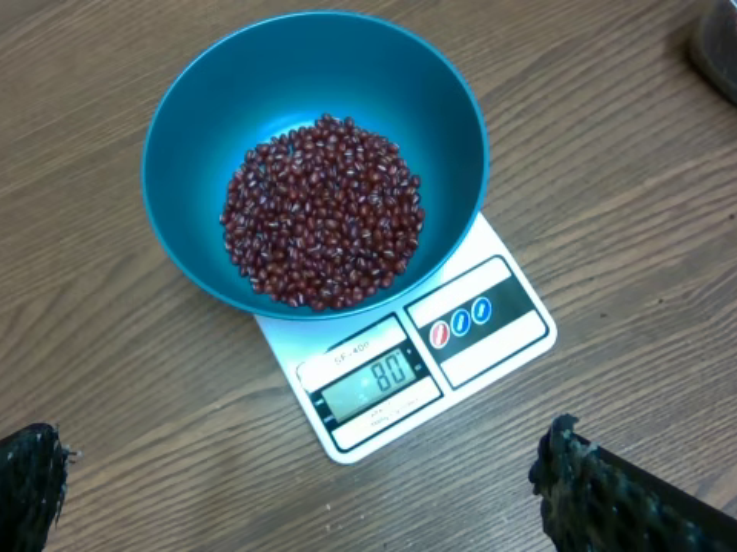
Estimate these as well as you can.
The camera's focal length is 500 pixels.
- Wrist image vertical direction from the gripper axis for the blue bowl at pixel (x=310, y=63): up
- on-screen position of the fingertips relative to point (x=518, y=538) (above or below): above
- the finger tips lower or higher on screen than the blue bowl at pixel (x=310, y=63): lower
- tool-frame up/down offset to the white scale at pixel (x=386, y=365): 10 cm down
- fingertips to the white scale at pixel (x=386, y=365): 20 cm
